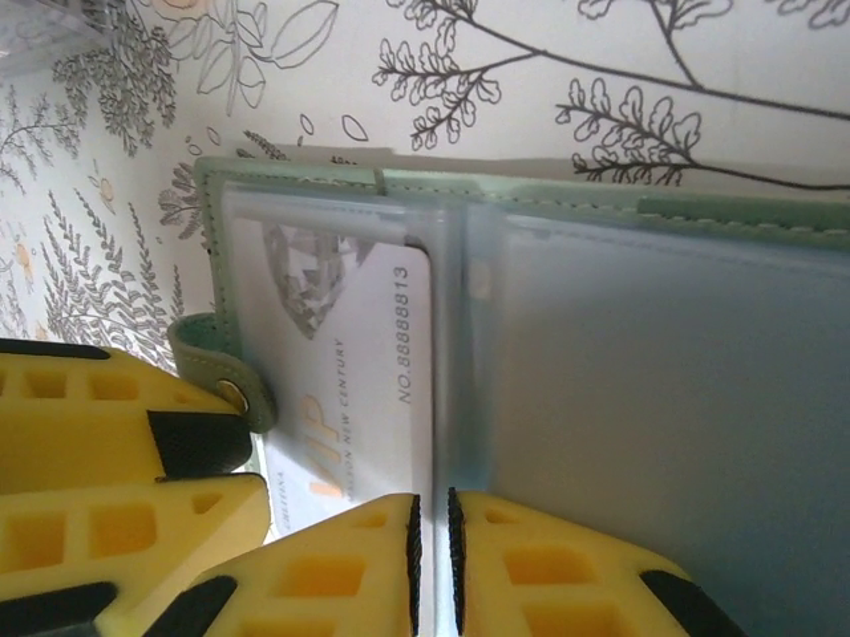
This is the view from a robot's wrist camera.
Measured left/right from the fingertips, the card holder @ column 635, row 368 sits 2.5 centimeters to the right.
